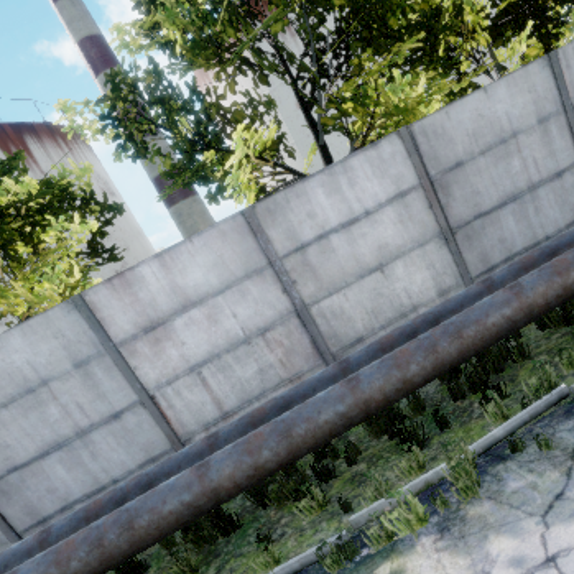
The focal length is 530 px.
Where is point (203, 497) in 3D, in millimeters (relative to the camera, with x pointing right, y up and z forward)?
(-949, -2417, 5935)

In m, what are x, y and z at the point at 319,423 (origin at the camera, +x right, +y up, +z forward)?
(0.39, -1.61, 6.05)

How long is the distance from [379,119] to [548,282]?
6272mm

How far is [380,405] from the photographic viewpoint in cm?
614

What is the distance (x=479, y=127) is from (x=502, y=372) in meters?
4.32

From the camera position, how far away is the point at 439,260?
9.24m

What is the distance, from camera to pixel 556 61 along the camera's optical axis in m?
9.08

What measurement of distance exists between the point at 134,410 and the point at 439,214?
6.09 metres

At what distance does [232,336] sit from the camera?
8.95 m

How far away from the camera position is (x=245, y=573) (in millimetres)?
5822

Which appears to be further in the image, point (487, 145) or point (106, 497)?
point (487, 145)

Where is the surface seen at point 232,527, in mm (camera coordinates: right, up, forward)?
(-736, -3263, 6921)

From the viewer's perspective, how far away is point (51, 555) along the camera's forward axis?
5960mm

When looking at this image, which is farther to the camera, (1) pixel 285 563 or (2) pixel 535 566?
(1) pixel 285 563

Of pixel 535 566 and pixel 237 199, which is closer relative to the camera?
pixel 535 566

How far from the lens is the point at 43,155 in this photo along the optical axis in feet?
267

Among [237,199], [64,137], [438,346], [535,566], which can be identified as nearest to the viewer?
[535,566]

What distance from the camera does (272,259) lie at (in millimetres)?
8907

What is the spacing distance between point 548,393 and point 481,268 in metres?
3.94

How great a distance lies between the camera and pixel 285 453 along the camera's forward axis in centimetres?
602

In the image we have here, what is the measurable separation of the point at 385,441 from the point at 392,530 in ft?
7.25

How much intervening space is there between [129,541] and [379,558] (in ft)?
9.44

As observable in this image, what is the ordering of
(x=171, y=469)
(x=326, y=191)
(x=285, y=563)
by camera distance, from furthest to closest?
1. (x=326, y=191)
2. (x=171, y=469)
3. (x=285, y=563)
